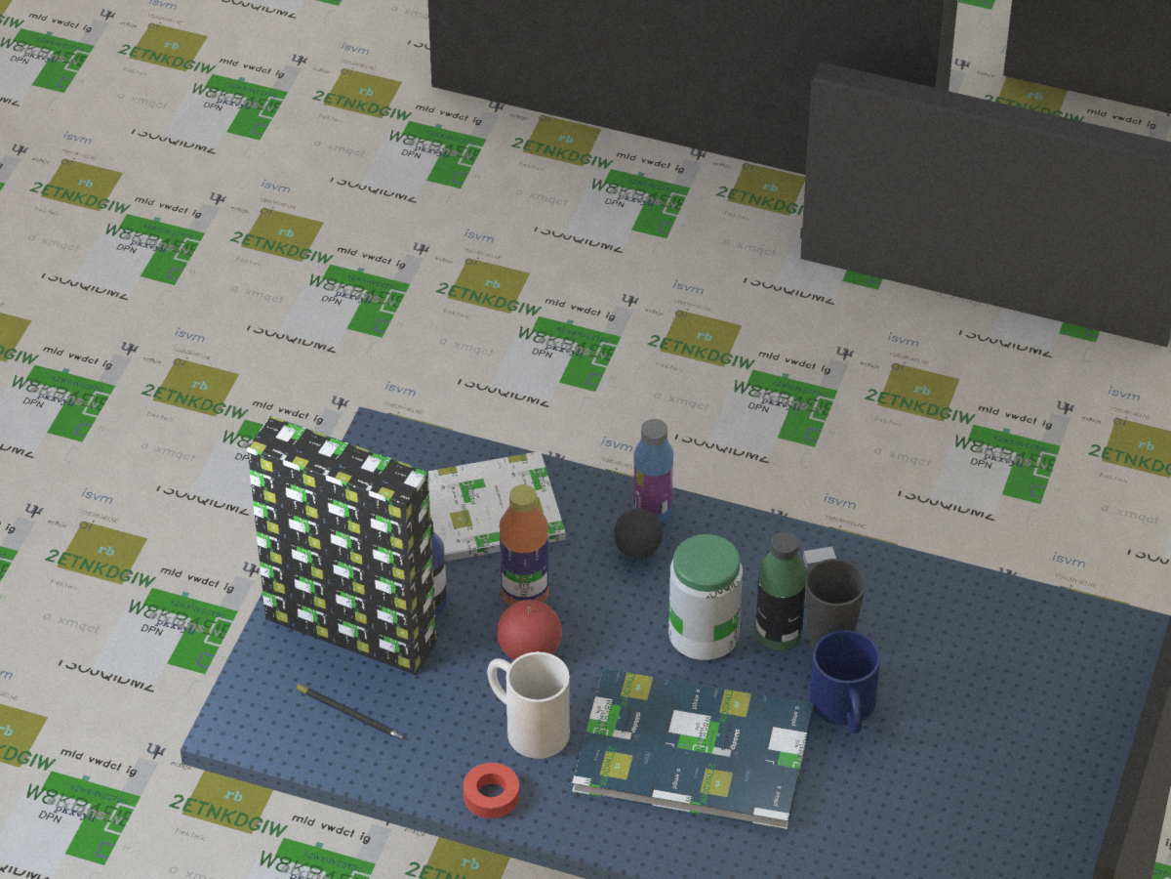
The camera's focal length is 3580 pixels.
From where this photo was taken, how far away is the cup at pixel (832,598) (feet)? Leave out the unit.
13.1
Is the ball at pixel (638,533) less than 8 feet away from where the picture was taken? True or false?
False
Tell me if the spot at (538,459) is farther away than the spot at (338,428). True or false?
False
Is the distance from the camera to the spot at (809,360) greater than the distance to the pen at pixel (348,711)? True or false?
True
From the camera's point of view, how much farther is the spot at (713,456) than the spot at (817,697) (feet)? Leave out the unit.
3.7
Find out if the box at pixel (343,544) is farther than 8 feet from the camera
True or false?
True
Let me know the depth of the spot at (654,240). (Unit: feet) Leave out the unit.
17.6
